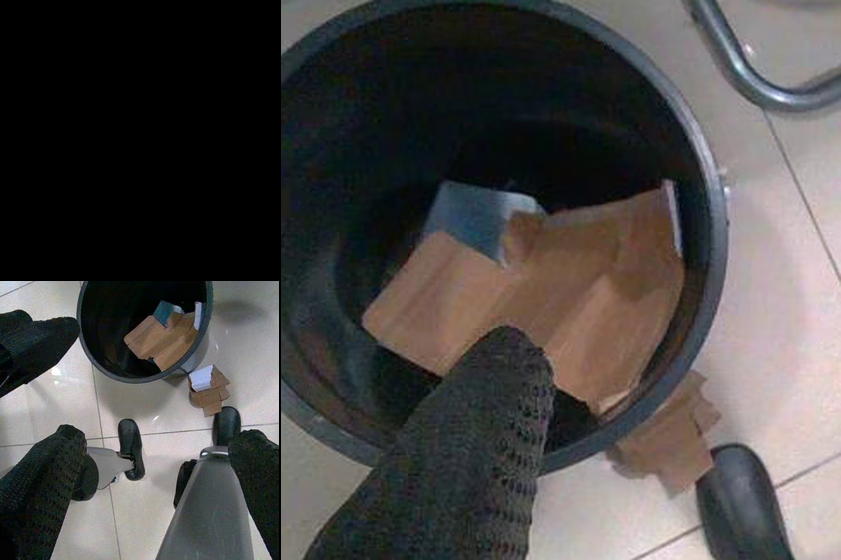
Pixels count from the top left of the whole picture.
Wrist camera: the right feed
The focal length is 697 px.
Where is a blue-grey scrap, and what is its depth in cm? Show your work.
Location: (470, 222)
Endpoints: (473, 250), (492, 189)
Span in the image = √((492 - 473)² + (250 - 189)²) = 64 px
Physical span ≈ 5.2 cm
Depth = focal length · physical span / span in the image = 697 · 5.2 / 64 = 56.6 cm
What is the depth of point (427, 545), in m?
0.06
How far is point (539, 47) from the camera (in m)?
0.40
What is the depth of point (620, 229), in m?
0.47
